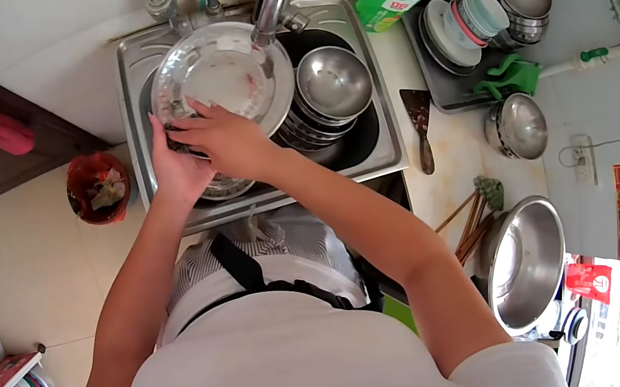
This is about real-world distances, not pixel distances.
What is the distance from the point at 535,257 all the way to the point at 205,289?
3.118 feet

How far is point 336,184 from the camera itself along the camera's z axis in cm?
36.8

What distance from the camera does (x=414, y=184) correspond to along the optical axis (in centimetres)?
72.2

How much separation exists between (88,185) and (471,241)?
135.3cm

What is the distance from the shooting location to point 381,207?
358mm

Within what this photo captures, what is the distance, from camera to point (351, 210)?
0.365 meters

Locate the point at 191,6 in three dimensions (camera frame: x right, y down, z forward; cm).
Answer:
(-21.5, -35.9, 51.4)

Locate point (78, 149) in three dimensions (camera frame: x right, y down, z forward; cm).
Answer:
(-94.9, -19.5, 108.7)

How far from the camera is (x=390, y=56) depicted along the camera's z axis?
71.7cm

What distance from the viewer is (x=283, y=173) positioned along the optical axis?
375 mm

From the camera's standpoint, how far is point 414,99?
2.414 ft

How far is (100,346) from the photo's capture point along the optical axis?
0.278 metres

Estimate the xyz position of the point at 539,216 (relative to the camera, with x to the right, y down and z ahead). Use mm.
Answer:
(669, 56, 774)

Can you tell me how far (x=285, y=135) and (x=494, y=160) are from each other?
1.957ft

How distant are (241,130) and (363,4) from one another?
0.472 meters

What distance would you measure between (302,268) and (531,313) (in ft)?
2.538

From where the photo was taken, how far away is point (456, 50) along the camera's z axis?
28.44 inches
